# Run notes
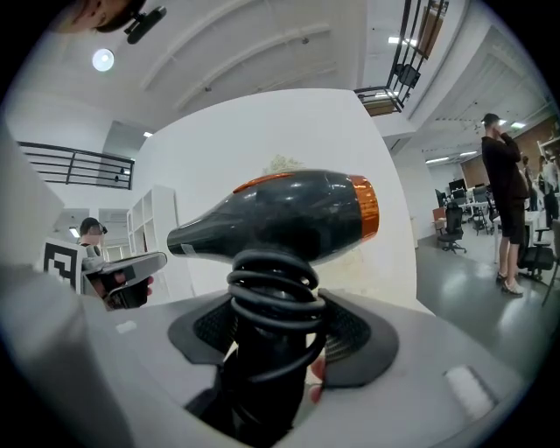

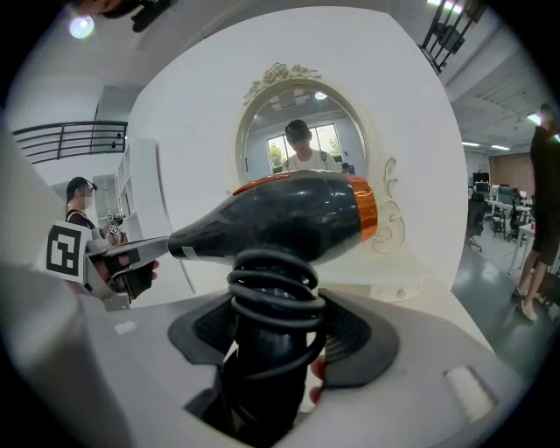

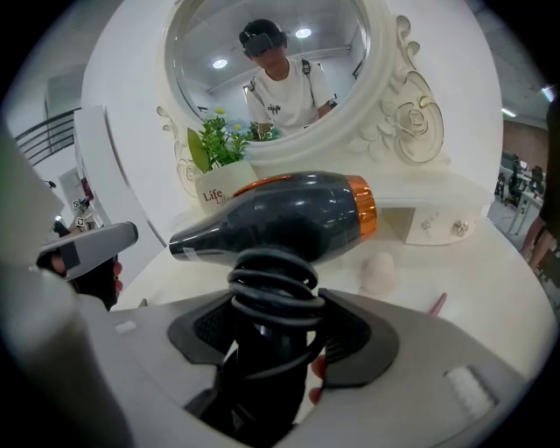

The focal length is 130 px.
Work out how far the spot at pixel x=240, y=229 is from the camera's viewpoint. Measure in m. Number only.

0.099

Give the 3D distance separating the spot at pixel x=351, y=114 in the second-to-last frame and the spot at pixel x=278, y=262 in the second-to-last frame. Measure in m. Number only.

0.486

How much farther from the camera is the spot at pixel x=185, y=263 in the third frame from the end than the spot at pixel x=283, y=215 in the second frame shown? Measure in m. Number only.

1.075

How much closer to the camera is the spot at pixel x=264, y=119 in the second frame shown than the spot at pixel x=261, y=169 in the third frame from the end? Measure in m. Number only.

0.380

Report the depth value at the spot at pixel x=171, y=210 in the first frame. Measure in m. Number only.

1.151

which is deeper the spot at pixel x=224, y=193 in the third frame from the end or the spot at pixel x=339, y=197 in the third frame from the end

spot at pixel x=224, y=193 in the third frame from the end

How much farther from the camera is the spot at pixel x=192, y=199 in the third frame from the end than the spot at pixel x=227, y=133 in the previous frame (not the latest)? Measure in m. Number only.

0.608

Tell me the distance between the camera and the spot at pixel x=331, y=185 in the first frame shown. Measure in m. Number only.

0.088

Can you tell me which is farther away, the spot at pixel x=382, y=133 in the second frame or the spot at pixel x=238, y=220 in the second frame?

spot at pixel x=382, y=133 in the second frame

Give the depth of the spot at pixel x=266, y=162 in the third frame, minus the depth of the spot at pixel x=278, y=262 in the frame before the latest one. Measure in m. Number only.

0.159

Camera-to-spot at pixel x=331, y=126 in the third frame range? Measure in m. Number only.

0.189

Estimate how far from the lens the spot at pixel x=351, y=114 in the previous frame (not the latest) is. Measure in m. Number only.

0.312

